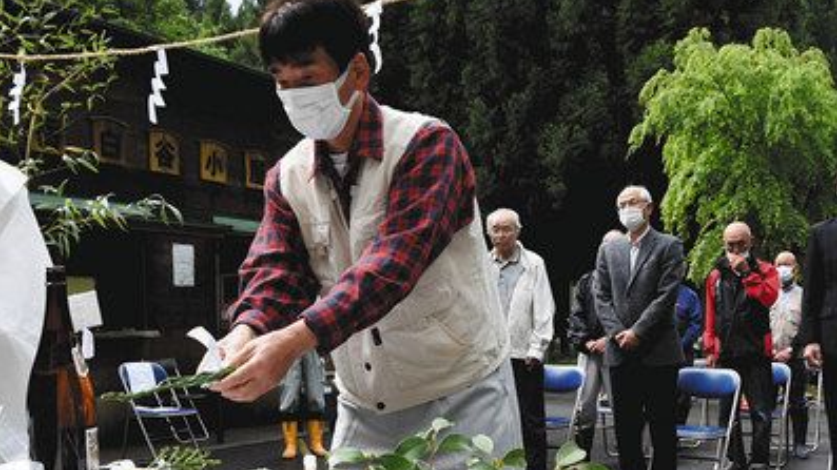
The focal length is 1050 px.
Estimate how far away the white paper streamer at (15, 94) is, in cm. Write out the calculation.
Edge pixels: (22, 64), (12, 123)
Physical span ≈ 29.4 cm
Span in pixels = sqrt((22 - 12)^2 + (123 - 64)^2) = 60 px
Depth = focal length * physical span / span in pixels = 1050 * 29.4 / 60 = 514.5 cm
